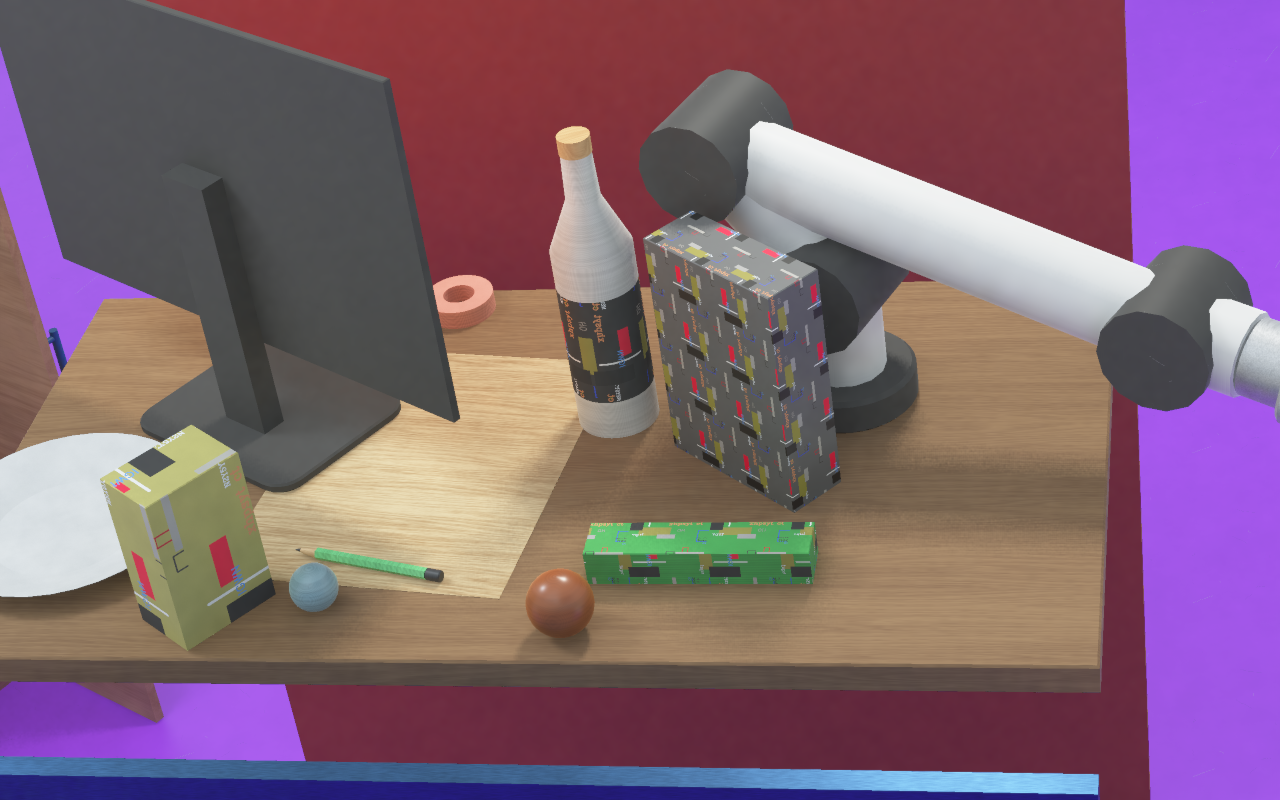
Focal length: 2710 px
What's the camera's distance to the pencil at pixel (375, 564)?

The z-distance from the camera to the pencil at pixel (375, 564) is 2.38 metres.

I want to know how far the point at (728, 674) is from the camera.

The depth at the point at (728, 674) is 2.23 metres.

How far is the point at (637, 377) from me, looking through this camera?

From the lens, the point at (637, 377) is about 2.47 metres away.

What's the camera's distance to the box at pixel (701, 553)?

The box at pixel (701, 553) lies at roughly 2.29 metres from the camera.

